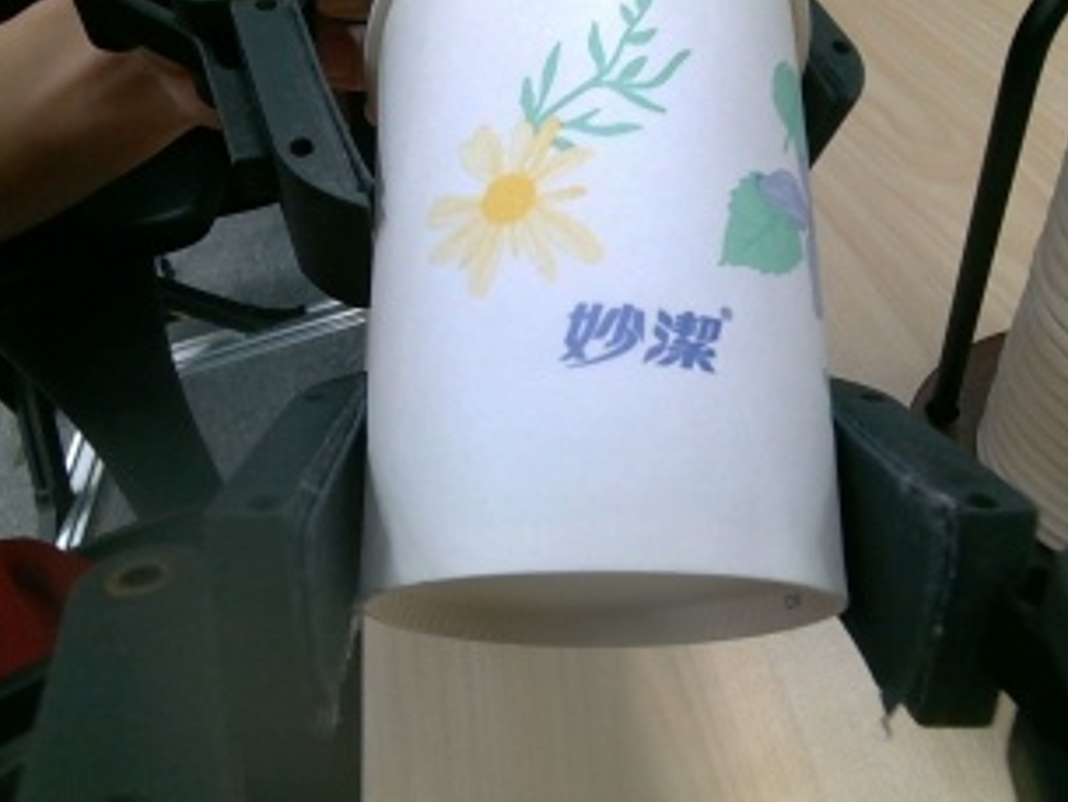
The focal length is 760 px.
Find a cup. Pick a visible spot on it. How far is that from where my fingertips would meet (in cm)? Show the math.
Where the fingertips would meet: at (580, 425), depth ≈ 11.2 cm
Cup: at (600, 460), depth ≈ 6.2 cm
Ahead = object depth - fingertip depth = 6.2 - 11.2 = -5.0 cm
Right of the fingertips ≈ -0.2 cm
Down from the fingertips ≈ 0.0 cm
Straight-line distance = √(ahead² + right² + down²) = √((-5.0)² + (-0.2)² + 0.0²) = 5.0 cm
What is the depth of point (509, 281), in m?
0.07
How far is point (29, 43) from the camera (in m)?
0.28
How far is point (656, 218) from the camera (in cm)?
6.7
